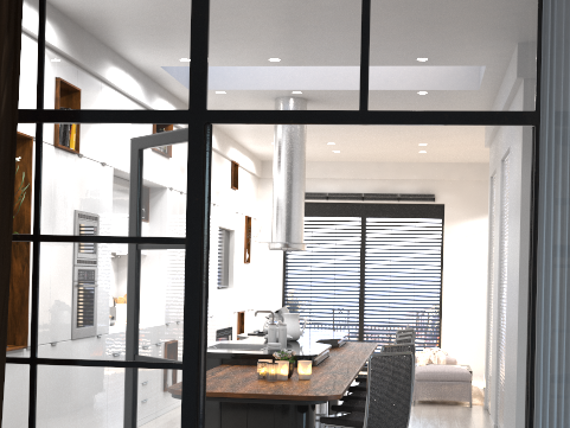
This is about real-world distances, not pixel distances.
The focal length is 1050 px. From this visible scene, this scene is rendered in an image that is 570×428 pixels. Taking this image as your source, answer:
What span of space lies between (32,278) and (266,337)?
5.21m

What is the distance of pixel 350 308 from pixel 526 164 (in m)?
8.92

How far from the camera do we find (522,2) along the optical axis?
420 centimetres

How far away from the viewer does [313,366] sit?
8020 millimetres

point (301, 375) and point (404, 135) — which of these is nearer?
point (301, 375)

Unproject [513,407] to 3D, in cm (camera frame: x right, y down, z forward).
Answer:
(183, 155, 834)

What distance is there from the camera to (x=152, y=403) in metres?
4.29

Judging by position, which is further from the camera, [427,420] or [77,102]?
[427,420]

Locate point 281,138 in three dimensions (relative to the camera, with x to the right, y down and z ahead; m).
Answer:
(-0.04, -0.78, 10.98)

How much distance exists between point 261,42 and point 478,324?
41.8 ft

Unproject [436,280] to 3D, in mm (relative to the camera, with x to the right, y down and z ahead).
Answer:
(2429, 1066, 16776)

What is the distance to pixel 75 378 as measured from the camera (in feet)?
14.2

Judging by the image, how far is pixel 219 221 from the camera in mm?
13887

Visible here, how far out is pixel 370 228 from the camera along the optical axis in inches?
674

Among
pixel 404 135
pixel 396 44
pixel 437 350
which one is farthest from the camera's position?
pixel 437 350

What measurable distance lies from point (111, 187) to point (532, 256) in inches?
68.1

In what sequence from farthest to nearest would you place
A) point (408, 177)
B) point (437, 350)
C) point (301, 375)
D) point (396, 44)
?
point (408, 177) > point (437, 350) > point (301, 375) > point (396, 44)

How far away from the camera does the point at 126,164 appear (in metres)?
4.37

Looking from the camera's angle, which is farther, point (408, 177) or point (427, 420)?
point (408, 177)

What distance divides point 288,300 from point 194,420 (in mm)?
12821

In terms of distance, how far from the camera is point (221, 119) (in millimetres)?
4315

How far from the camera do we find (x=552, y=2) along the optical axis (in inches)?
155

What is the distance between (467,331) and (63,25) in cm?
1286
